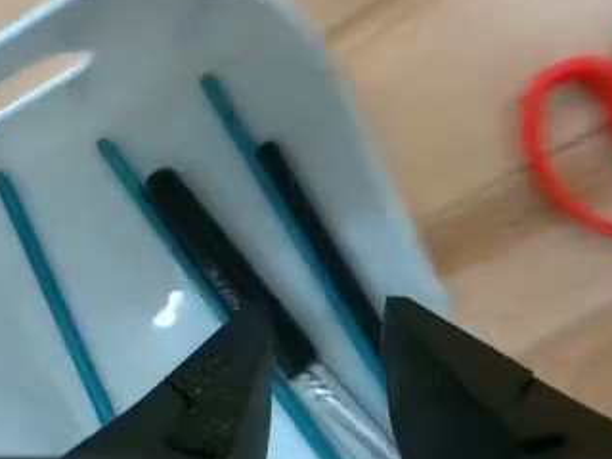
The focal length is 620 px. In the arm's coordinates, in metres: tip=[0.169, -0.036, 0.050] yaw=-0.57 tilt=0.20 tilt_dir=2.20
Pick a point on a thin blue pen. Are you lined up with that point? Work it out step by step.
Thin blue pen: pixel (16, 209)
Spot straight below the gripper: (350, 222)
Error right in the image ≈ -0.101 m
Error up in the image ≈ 0.000 m
Image right, in the arm's axes = (cos(yaw), sin(yaw)) = (cos(-0.57), sin(-0.57)) = (0.842, -0.540)
Image up, in the arm's axes = (-sin(yaw), cos(yaw)) = (0.540, 0.842)
Move = error right * image right + error up * image up = -0.101 * (0.842, -0.540) + 0.000 * (0.540, 0.842) = (-0.085, 0.055) m
New position = tip + move = (0.169, -0.036) + (-0.085, 0.055) = (0.084, 0.019) m
Length of the move = sqrt((-0.085)^2 + 0.055^2) = 0.101 m
Lined up (within 0.02 m)? 0.101 >= 0.02, so no
